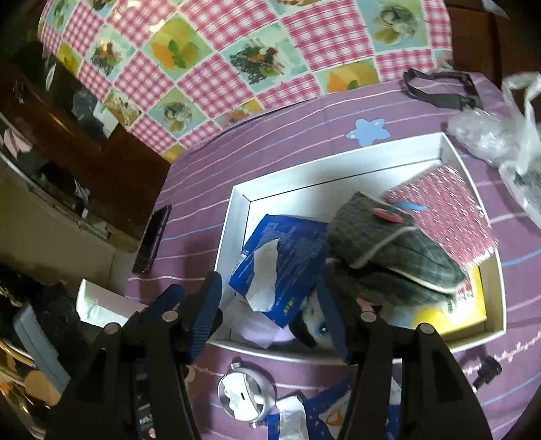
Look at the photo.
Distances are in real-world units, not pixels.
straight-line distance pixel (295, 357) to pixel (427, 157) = 9 inches
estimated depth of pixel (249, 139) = 16 inches
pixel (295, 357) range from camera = 5 inches
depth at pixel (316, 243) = 7 inches
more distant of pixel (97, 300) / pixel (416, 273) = pixel (97, 300)
